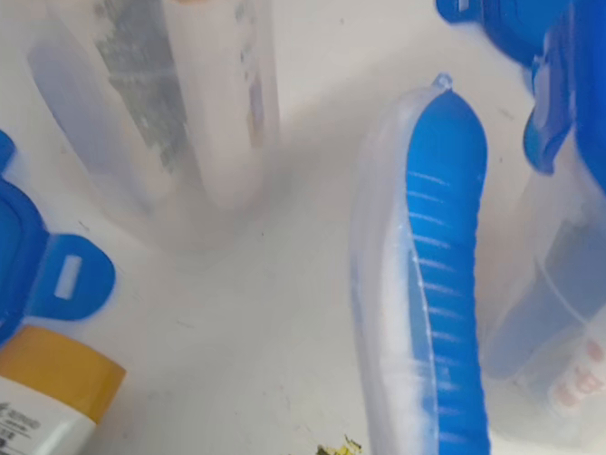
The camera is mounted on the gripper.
The z-distance from the camera to the point at (10,301) is 24 cm.
In the comparison between the point at (466,62) and the point at (543,347), the closer to the camera is the point at (543,347).
The distance from the point at (34,269) to the point at (292,117) is 12 cm.
The direct distance between the point at (10,301) and the point at (137,26) works out to 12 cm.
From the lens, the point at (209,283) is about 25 cm away.
Measured from the camera, the point at (292,117) is 30 cm away.
Comparing how far the point at (34,269) and the point at (137,26) are from the camera, the nearer is the point at (137,26).
